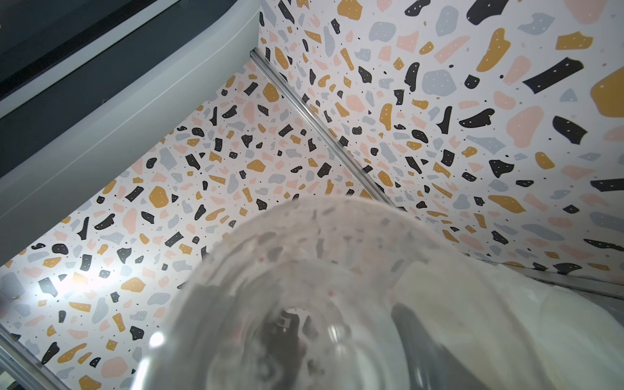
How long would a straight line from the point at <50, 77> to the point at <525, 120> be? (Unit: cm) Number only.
217.9
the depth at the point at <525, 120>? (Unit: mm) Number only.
347
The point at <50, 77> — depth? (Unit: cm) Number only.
130.4
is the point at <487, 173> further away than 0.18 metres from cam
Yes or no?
Yes
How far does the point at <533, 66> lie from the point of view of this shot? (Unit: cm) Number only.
30.0
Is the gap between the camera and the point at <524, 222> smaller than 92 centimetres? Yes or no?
Yes
